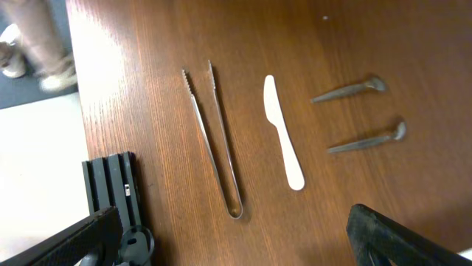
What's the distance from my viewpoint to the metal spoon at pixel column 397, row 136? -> Around 365 millimeters.
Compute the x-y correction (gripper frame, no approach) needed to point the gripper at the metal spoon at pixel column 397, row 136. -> Go 246 millimeters to the right and 92 millimeters down.
